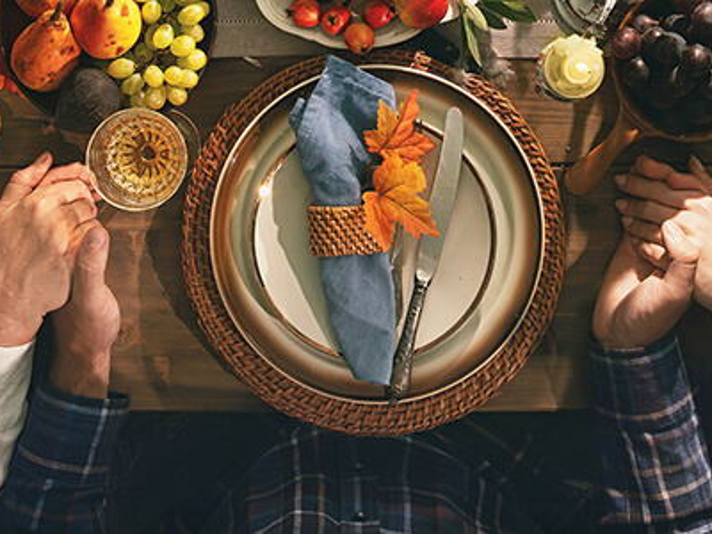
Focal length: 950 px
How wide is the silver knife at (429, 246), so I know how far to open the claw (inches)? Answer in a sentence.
The estimated width of the silver knife at (429, 246) is 0.7 inches.
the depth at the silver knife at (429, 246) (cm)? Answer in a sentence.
The silver knife at (429, 246) is at a depth of 80.5 centimetres.
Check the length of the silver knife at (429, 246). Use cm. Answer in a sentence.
At its longest, the silver knife at (429, 246) measures roughly 24.7 centimetres.
